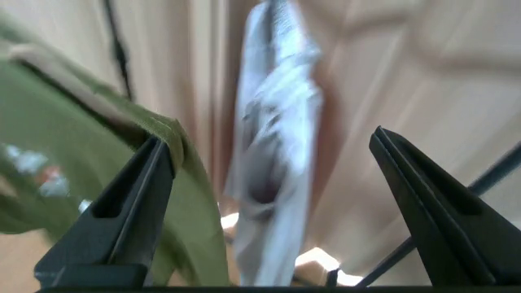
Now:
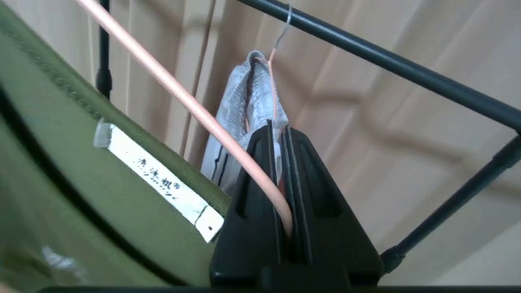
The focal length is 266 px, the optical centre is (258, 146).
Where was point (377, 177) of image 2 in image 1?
[433, 110]
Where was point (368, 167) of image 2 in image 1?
[421, 100]
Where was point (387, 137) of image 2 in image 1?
[444, 60]
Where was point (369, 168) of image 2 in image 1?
[424, 101]
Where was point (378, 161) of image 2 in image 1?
[435, 91]
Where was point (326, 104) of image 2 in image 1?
[363, 32]
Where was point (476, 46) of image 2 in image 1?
out of view
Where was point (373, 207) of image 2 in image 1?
[430, 147]
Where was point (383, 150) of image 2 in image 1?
[440, 76]
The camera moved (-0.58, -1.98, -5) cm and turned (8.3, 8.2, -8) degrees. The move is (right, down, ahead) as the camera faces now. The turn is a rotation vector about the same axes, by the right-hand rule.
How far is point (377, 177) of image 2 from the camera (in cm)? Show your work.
Match in image 1: (433, 110)
Lens distortion: small
Corrected for the turn = (433, 110) rotated by (-8.3, -8.2, 8) degrees = (383, 170)
Parallax in y = 170 − 177 = -7 px, too small to triangulate
Estimated depth ≈ 64.6 cm
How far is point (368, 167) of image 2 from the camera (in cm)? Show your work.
Match in image 1: (421, 100)
Lens distortion: small
Corrected for the turn = (421, 100) rotated by (-8.3, -8.2, 8) degrees = (373, 159)
Parallax in y = 159 − 167 = -8 px, too small to triangulate
Estimated depth ≈ 64.3 cm
